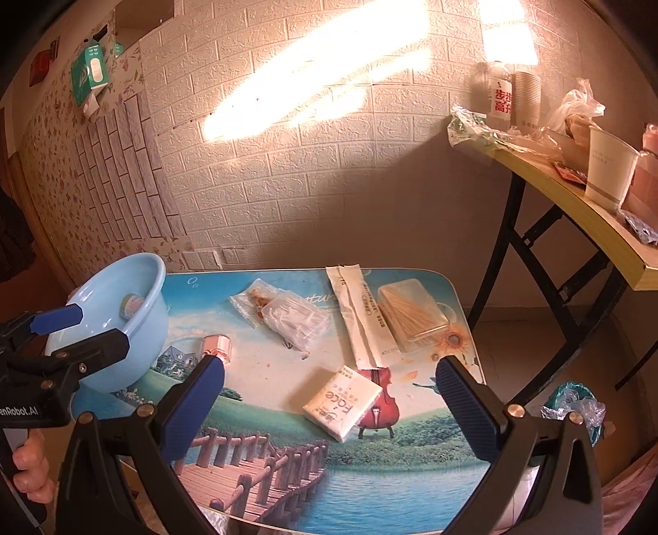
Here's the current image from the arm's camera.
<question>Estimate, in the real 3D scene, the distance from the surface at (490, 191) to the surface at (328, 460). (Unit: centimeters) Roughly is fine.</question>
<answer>76 centimeters</answer>
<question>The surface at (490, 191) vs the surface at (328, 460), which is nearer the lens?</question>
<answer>the surface at (328, 460)</answer>
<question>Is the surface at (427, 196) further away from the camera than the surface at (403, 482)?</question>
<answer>yep</answer>
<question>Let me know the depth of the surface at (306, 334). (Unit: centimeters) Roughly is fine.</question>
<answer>29 centimeters</answer>
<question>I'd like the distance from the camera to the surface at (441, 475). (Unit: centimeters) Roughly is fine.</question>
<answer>16 centimeters</answer>
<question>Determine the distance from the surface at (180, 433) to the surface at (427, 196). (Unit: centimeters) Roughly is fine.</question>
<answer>73 centimeters</answer>
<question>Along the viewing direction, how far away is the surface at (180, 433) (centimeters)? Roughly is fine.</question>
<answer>6 centimeters</answer>
